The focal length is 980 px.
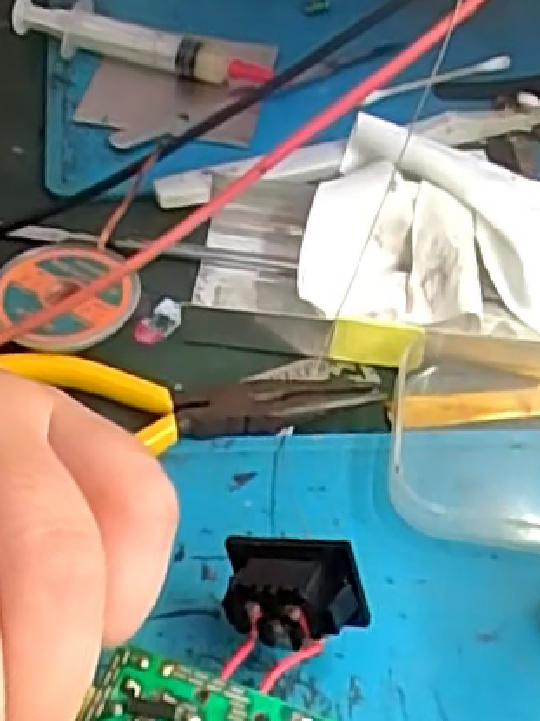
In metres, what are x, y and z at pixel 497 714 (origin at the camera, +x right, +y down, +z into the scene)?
(0.053, 0.083, 0.227)

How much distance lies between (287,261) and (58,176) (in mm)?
87

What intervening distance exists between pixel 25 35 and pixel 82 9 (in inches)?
1.18

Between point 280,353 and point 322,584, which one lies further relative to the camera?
point 280,353

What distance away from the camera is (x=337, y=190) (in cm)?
32.8

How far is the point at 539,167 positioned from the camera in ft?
1.170

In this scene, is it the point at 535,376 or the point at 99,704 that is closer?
the point at 99,704

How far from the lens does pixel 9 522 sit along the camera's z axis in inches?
5.50

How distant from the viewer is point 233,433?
27.4 cm

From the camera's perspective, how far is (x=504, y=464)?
10.86 inches

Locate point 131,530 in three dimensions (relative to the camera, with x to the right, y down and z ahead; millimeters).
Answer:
(-22, 27, 155)

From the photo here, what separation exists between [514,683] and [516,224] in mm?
148

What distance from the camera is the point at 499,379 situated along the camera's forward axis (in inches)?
11.48

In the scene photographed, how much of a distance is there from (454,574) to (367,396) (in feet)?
0.192

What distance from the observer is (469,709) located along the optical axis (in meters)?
0.228

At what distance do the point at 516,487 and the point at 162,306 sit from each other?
0.400 ft

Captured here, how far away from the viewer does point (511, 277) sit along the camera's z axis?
12.40 inches

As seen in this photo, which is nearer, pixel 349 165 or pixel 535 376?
pixel 535 376

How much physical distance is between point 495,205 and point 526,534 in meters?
0.115

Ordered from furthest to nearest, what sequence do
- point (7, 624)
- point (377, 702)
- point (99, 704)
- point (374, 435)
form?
point (374, 435)
point (377, 702)
point (99, 704)
point (7, 624)

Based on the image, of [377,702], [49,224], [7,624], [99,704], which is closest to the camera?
[7,624]

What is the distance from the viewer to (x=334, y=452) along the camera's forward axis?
0.903ft

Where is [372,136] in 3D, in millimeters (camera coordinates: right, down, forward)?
(34, -75, 340)
